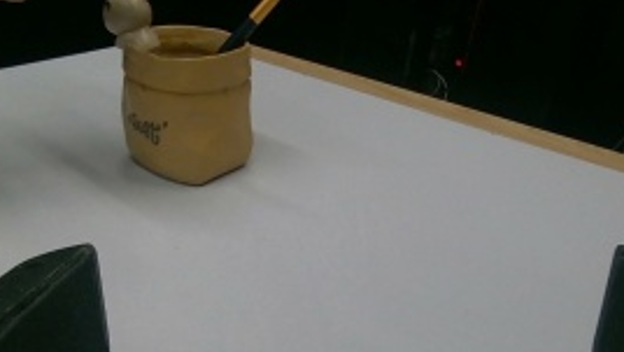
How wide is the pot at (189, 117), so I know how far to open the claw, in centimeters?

7.8 centimeters, roughly.

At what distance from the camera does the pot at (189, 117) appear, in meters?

0.286 meters or so.

